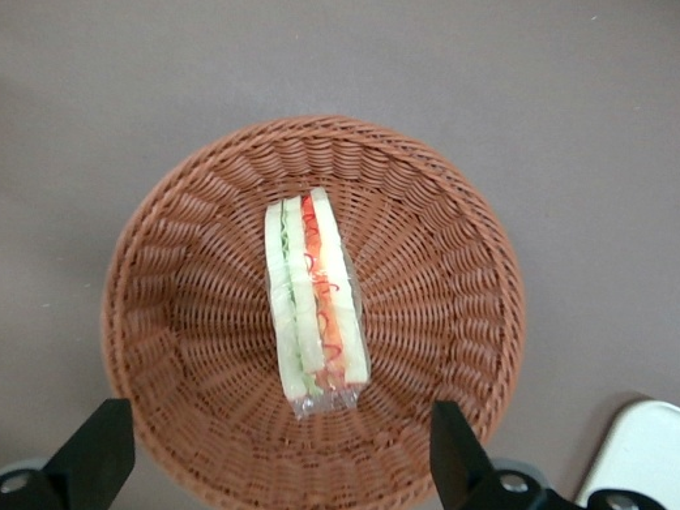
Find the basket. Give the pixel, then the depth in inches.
(191, 358), 15.3 inches
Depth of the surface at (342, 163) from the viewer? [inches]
About 14.4 inches.
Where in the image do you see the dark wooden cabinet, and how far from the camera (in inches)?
I can't spot any dark wooden cabinet.
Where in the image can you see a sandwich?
(313, 307)
